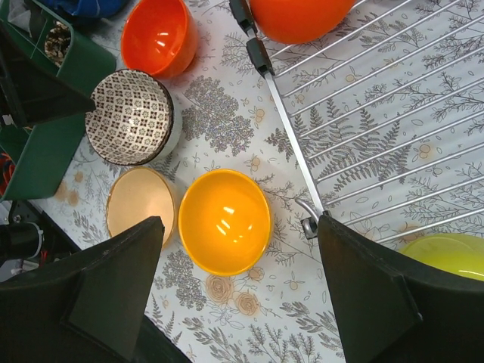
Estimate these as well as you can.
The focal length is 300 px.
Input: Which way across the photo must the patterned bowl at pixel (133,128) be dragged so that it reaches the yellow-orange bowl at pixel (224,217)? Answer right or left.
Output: right
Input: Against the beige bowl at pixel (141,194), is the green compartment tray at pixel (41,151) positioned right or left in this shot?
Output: left
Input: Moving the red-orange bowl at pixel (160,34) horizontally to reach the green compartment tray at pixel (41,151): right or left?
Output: left
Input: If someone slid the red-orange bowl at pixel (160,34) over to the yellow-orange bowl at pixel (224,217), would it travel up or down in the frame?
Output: down
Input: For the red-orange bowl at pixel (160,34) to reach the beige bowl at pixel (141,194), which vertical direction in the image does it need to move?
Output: down
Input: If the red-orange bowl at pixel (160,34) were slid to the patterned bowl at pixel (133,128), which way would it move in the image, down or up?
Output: down
